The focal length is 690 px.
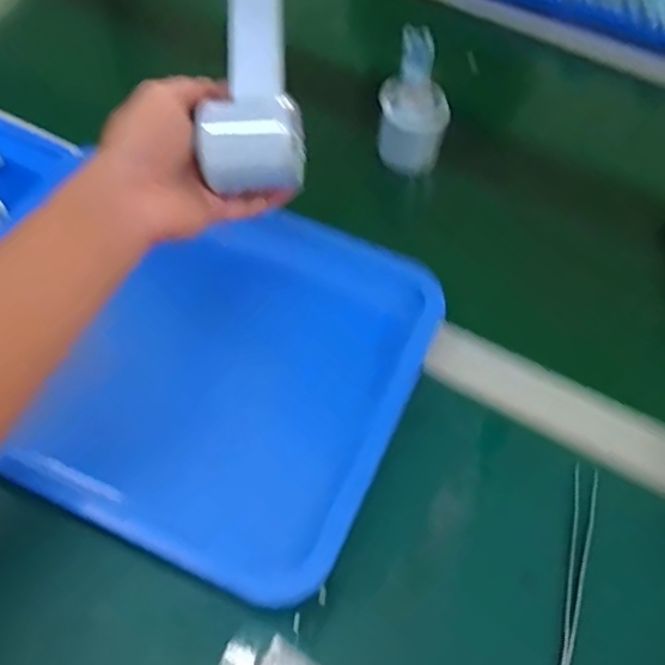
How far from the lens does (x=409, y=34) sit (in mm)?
678

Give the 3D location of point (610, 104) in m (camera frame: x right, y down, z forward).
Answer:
(0.340, -0.279, 0.846)

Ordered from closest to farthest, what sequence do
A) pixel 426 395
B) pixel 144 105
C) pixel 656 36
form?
1. pixel 144 105
2. pixel 426 395
3. pixel 656 36

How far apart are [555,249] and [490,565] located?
0.546m

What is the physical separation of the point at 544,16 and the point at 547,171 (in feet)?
0.633

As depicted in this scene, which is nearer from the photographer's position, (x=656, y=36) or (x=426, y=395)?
(x=426, y=395)

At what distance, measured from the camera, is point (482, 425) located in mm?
488

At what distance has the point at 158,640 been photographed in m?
0.411

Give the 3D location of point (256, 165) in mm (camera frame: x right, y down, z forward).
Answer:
(-47, -104, 430)

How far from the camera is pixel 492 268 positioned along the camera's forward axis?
92.2cm

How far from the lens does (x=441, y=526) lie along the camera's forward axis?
1.482ft

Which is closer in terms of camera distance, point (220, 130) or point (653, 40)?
point (220, 130)

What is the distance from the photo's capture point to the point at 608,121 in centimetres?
85.0

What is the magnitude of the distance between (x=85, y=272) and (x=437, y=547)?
0.899 ft

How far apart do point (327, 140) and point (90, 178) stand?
0.536 metres

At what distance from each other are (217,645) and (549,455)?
9.78 inches

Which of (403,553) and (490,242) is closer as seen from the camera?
(403,553)

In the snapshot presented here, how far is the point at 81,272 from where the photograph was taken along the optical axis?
38.1cm

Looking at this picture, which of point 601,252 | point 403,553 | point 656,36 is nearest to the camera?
point 403,553

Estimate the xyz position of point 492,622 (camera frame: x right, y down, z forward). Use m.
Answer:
(0.099, 0.179, 0.427)

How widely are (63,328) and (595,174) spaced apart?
70.4 centimetres

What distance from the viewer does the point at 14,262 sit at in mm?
366

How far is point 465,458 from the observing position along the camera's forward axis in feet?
1.560
